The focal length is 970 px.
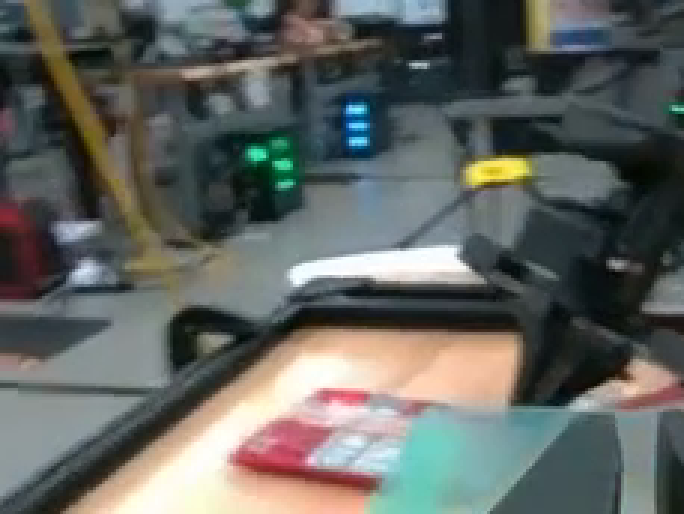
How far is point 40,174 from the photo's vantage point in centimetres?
492.0

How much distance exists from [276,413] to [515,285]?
185 millimetres

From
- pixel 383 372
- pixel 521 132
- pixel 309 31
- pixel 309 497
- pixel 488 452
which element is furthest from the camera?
pixel 309 31

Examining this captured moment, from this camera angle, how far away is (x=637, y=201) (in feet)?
1.730

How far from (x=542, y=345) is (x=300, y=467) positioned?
0.512 ft

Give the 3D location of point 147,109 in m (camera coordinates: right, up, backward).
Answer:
(-0.911, 0.718, -5.087)

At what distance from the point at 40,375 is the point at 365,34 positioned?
3.138 m

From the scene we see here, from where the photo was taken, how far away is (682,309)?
730 mm

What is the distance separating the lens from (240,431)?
0.635 m

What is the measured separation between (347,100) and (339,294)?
5244 mm

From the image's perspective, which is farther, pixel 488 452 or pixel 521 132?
pixel 521 132

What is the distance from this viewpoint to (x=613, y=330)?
53.2cm

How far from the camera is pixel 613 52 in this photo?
52.1 cm

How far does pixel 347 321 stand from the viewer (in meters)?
0.825

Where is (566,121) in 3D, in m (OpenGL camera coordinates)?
(0.121, 0.074, -0.514)

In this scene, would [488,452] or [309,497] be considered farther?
[309,497]

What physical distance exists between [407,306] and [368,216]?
14.532ft

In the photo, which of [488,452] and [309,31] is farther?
[309,31]

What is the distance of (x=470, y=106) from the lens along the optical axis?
3.811 feet

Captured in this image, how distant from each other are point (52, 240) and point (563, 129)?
13.277 ft

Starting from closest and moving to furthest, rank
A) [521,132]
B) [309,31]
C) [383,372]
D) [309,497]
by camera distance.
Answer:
[309,497], [383,372], [521,132], [309,31]

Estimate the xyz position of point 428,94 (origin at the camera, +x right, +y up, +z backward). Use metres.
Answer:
(0.551, 0.998, -6.024)

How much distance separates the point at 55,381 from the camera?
3.360 m
